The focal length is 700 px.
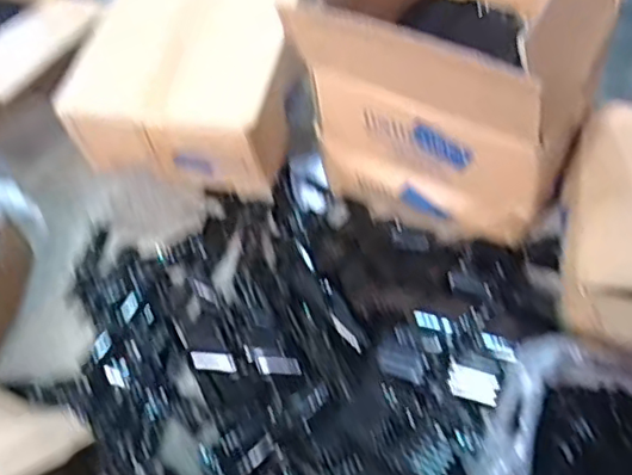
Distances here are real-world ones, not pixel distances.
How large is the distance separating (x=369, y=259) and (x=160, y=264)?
0.308m

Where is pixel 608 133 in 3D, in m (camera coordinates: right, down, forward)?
(0.396, -0.141, 0.905)

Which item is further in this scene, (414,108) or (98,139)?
(98,139)

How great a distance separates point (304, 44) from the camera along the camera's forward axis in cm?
81.5

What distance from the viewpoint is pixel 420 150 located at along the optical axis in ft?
2.835

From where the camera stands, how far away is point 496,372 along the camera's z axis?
2.486 feet

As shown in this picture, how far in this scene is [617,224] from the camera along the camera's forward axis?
32.54 inches

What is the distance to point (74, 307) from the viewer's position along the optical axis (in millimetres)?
1014

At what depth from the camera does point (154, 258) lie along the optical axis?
104.1 cm

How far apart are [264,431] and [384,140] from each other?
1.238 feet

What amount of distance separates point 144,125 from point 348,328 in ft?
1.246

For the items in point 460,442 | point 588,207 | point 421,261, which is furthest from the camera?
point 421,261

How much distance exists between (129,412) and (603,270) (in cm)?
58.7

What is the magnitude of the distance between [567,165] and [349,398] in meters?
0.413

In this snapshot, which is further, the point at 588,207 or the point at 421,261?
the point at 421,261

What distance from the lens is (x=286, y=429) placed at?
82.0cm

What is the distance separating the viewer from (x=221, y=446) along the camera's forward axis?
83.5 cm

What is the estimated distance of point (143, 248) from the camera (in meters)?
1.065

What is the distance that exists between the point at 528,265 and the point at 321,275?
28.4 cm

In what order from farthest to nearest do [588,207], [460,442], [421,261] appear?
[421,261]
[588,207]
[460,442]

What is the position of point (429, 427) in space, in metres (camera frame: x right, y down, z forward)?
(0.124, 0.199, 0.763)

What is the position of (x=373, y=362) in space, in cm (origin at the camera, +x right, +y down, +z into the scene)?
(6.9, 14.0, 82.2)
